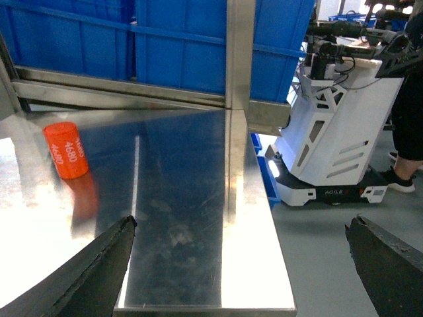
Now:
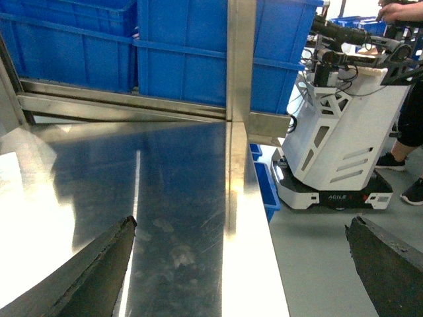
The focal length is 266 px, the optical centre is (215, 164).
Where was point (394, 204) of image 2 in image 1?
[389, 197]
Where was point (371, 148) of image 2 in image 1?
[366, 142]
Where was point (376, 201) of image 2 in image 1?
[372, 194]
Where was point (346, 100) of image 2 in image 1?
[341, 94]
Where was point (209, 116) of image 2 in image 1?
[208, 104]
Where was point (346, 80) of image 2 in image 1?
[342, 73]
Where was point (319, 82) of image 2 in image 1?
[316, 74]
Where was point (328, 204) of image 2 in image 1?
[325, 199]
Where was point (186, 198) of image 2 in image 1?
[184, 180]
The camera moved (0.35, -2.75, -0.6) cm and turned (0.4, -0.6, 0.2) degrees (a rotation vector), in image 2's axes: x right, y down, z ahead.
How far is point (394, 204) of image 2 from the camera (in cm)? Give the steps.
Match in image 1: (389, 197)
Lens distortion: small
Without the rotation = (389, 197) rotated by (-0.4, 0.6, -0.2) degrees = (393, 199)
Disparity in y = 199 − 204 = -5 px, too small to triangulate
Estimated depth ≈ 164.5 cm
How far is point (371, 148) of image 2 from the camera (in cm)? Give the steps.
Match in image 1: (366, 142)
Lens distortion: small
Without the rotation = (366, 142) rotated by (-0.4, 0.6, -0.2) degrees = (370, 143)
Disparity in y = 143 − 148 = -5 px, too small to triangulate
Estimated depth ≈ 141.1 cm
